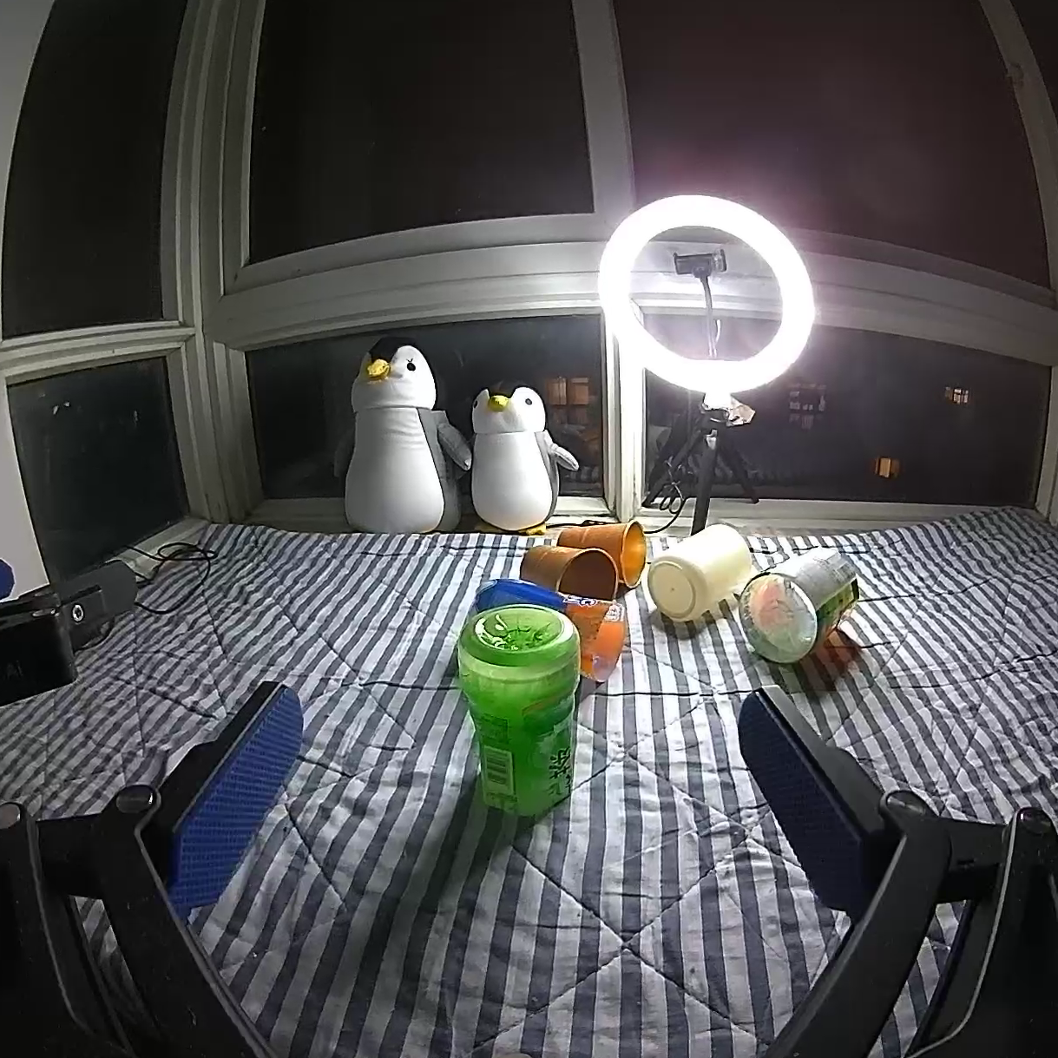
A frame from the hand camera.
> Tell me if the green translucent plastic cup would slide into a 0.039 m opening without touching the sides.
No
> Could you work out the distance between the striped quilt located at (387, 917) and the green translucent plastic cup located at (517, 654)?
0.168 m
